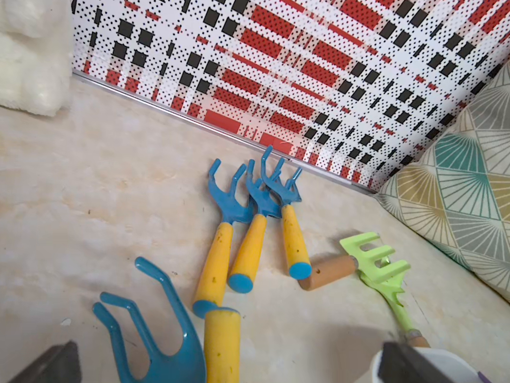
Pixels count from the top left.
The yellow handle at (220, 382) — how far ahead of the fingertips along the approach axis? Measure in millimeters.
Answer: 63 millimetres
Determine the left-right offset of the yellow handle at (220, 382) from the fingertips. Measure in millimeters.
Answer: Left by 4 millimetres
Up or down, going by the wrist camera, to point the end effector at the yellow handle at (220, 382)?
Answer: Down
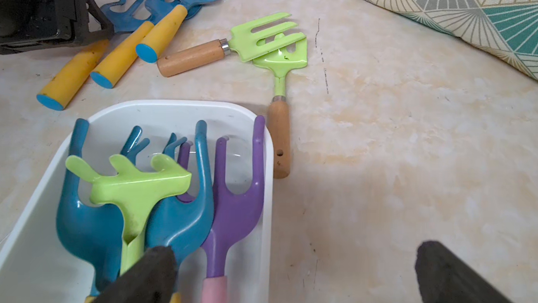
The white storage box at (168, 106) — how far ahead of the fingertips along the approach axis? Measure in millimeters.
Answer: 146 millimetres
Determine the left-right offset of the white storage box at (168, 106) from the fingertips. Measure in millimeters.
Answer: Left by 112 millimetres
